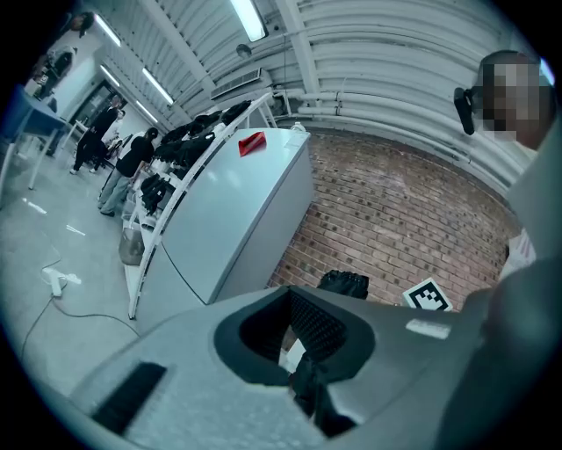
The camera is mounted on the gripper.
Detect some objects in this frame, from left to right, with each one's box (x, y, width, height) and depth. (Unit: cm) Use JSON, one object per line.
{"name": "black clothing pile", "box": [155, 133, 60, 36], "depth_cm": 69.4}
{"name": "black clothing pile", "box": [161, 112, 60, 33], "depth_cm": 106.3}
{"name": "black clothing pile", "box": [220, 100, 31, 26], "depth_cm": 76.7}
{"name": "red cloth", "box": [239, 132, 27, 25], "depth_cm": 62.0}
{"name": "black clothing pile", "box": [317, 270, 52, 29], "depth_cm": 21.3}

